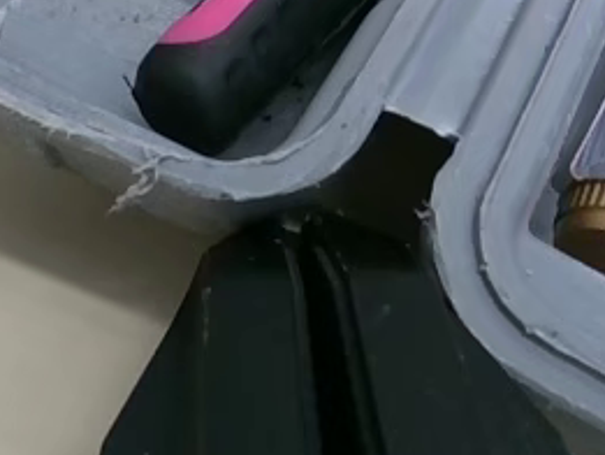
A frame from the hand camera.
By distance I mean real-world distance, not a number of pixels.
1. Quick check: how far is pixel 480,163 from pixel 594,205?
15 millimetres
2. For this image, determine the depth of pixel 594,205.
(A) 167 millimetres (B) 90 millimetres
B
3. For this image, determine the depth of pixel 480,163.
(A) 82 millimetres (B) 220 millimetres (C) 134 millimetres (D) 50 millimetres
A
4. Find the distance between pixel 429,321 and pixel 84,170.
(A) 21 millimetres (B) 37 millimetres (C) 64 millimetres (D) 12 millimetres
B
